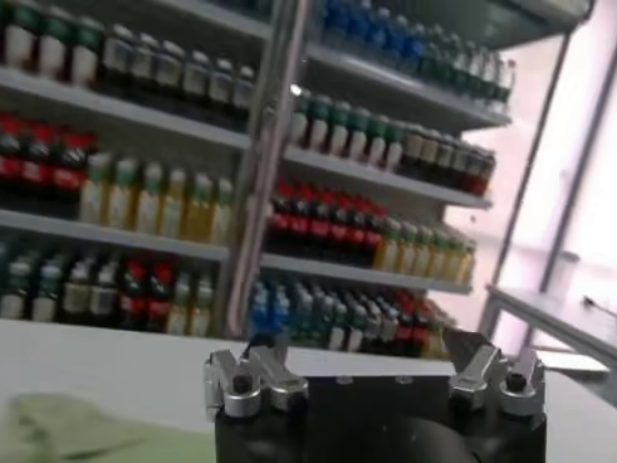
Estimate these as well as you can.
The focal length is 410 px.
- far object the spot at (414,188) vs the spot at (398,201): The spot at (398,201)
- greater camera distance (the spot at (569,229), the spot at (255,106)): The spot at (569,229)
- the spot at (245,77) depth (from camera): 1.32 metres
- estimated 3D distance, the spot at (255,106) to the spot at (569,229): 2.15 metres
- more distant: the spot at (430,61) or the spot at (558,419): The spot at (430,61)
